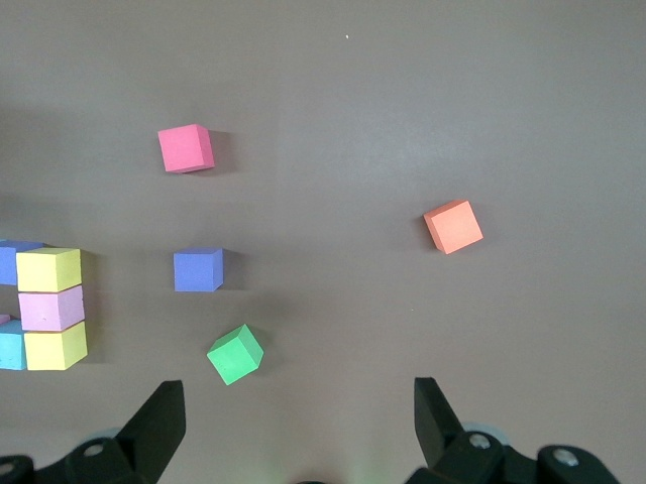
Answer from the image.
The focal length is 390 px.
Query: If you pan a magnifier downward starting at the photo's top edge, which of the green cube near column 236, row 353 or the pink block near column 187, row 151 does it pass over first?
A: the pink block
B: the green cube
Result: A
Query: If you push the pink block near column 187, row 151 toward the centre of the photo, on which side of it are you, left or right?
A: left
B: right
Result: A
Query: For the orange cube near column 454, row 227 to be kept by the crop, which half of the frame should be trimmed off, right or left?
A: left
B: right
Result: A
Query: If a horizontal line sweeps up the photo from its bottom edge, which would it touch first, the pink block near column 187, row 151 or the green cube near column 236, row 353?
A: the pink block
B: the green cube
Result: B
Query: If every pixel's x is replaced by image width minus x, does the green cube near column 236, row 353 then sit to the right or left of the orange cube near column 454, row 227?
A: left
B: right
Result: B
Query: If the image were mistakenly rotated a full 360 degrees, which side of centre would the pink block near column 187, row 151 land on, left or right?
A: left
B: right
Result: A
